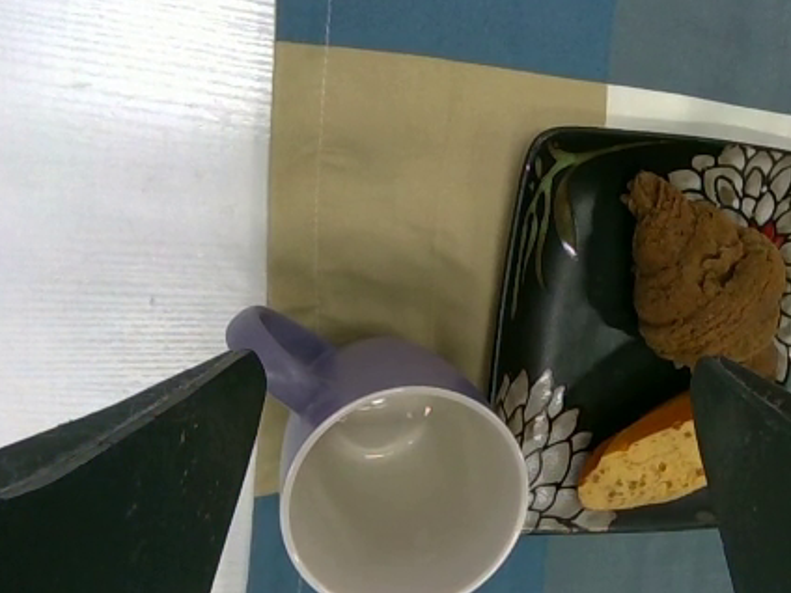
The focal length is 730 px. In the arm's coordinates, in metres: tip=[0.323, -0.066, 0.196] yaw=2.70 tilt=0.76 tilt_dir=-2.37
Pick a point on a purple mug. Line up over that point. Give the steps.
Purple mug: pixel (403, 496)
Spot straight below the gripper: (361, 251)
Error right in the image: about 0.011 m
Error up in the image: about -0.100 m
Image right, in the arm's axes = (cos(yaw), sin(yaw)) = (cos(2.70), sin(2.70)) = (-0.904, 0.427)
Image up, in the arm's axes = (-sin(yaw), cos(yaw)) = (-0.427, -0.904)
Move = error right * image right + error up * image up = 0.011 * (-0.904, 0.427) + (-0.100) * (-0.427, -0.904) = (0.033, 0.095) m
New position = tip + move = (0.323, -0.066) + (0.033, 0.095) = (0.356, 0.029) m
Distance to move = sqrt(0.033^2 + 0.095^2) = 0.101 m
Already lined up (within 0.02 m)? 0.101 >= 0.02, so no
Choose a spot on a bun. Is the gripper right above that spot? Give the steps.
Bun: pixel (707, 269)
Spot straight below the gripper: (361, 251)
Error right in the image: about 0.140 m
Error up in the image: about -0.007 m
Image right, in the arm's axes = (cos(yaw), sin(yaw)) = (cos(2.70), sin(2.70)) = (-0.904, 0.427)
Image up, in the arm's axes = (-sin(yaw), cos(yaw)) = (-0.427, -0.904)
Move = error right * image right + error up * image up = 0.140 * (-0.904, 0.427) + (-0.007) * (-0.427, -0.904) = (-0.124, 0.066) m
New position = tip + move = (0.323, -0.066) + (-0.124, 0.066) = (0.199, 0.000) m
Distance to move = sqrt((-0.124)^2 + 0.066^2) = 0.140 m
Lined up (within 0.02 m)? 0.140 >= 0.02, so no
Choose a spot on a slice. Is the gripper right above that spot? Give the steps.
Slice: pixel (646, 465)
Spot straight below the gripper: (361, 251)
Error right in the image: about 0.127 m
Error up in the image: about -0.103 m
Image right, in the arm's axes = (cos(yaw), sin(yaw)) = (cos(2.70), sin(2.70)) = (-0.904, 0.427)
Image up, in the arm's axes = (-sin(yaw), cos(yaw)) = (-0.427, -0.904)
Move = error right * image right + error up * image up = 0.127 * (-0.904, 0.427) + (-0.103) * (-0.427, -0.904) = (-0.071, 0.147) m
New position = tip + move = (0.323, -0.066) + (-0.071, 0.147) = (0.252, 0.081) m
Distance to move = sqrt((-0.071)^2 + 0.147^2) = 0.163 m
Lined up (within 0.02 m)? 0.163 >= 0.02, so no
